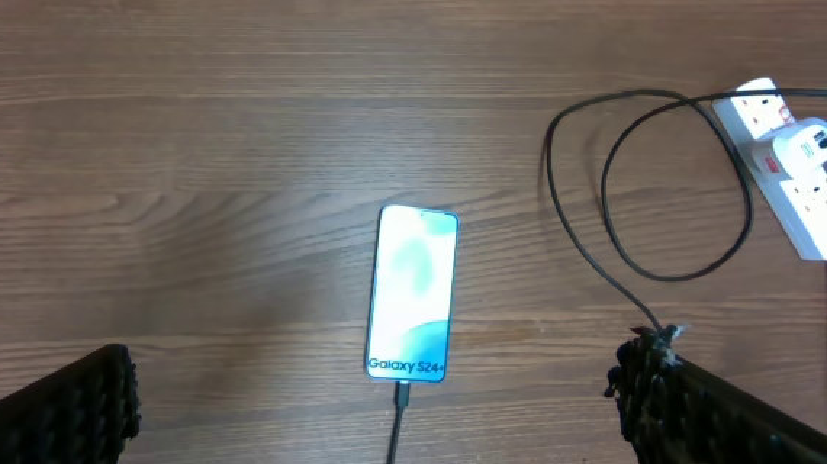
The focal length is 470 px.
Would the hand remain short of the phone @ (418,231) following a 56 centimetres forward move along its axis?
no
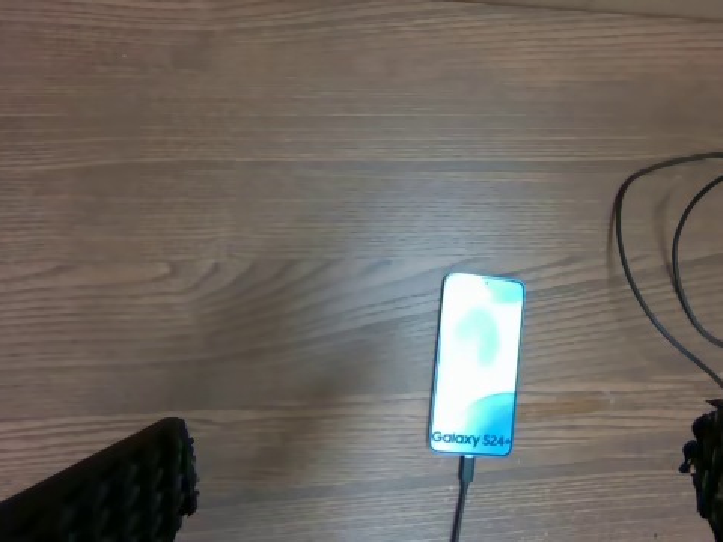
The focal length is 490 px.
Would the hand remain short of the phone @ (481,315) following a 70 centimetres forward move along its axis?
no
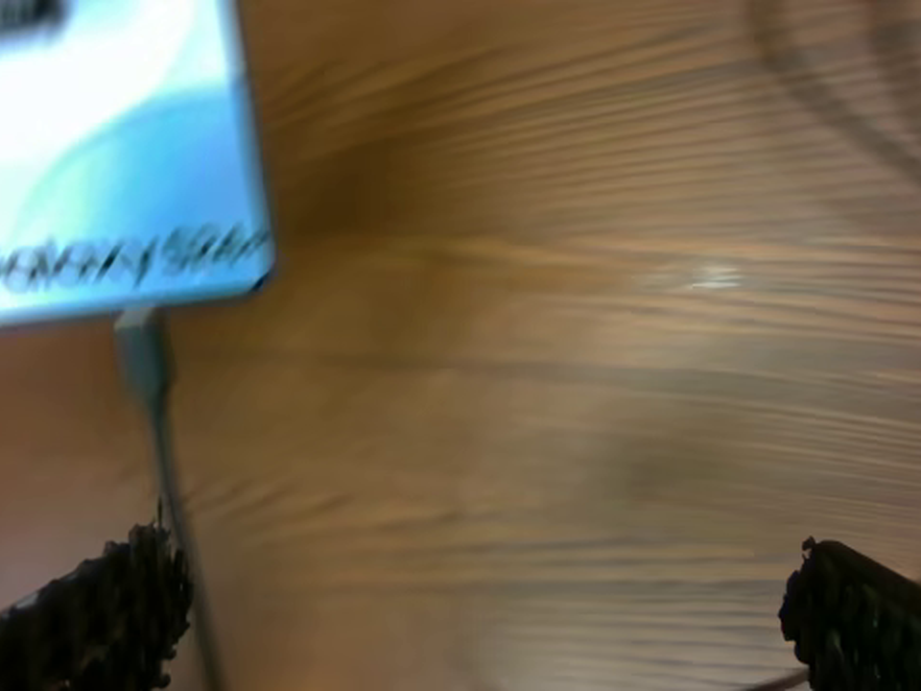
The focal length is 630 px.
Would the hand remain short of the phone following a 6 centimetres forward move along its axis?
yes
